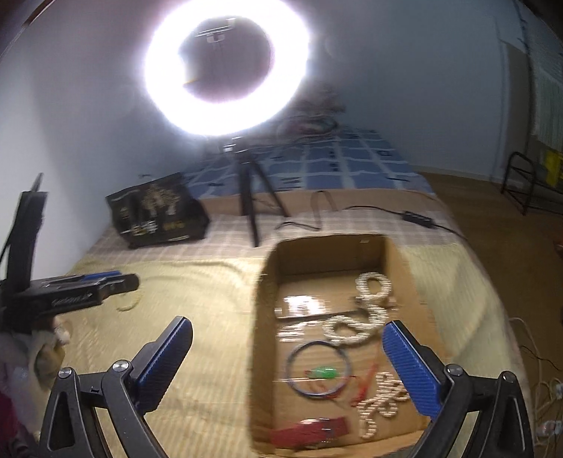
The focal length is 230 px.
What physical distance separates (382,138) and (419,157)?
57.7 cm

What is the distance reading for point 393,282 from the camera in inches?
10.78

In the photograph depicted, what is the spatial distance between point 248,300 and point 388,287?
0.198 metres

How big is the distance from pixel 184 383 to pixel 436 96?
1927 mm

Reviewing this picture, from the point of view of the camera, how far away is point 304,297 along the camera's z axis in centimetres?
30.0

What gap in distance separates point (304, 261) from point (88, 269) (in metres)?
0.549

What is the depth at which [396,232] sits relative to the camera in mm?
400

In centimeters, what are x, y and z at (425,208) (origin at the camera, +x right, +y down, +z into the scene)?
(33.1, -5.5, 45.7)

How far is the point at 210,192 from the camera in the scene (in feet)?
2.346

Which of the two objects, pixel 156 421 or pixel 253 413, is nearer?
pixel 253 413

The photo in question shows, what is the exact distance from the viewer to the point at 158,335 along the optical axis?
0.904 ft

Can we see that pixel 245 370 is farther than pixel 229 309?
No

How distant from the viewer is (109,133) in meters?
0.585

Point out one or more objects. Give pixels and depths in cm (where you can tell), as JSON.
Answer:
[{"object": "bright ring light", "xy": [224, 67]}, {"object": "cardboard box", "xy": [263, 328], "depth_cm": 22.8}, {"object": "blue ring", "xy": [319, 369]}]

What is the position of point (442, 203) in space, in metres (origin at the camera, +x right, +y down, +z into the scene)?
(0.412, -0.075, 0.483)

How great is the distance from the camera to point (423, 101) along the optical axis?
1.214 meters

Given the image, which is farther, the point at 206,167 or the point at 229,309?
the point at 206,167

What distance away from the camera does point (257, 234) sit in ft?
1.438
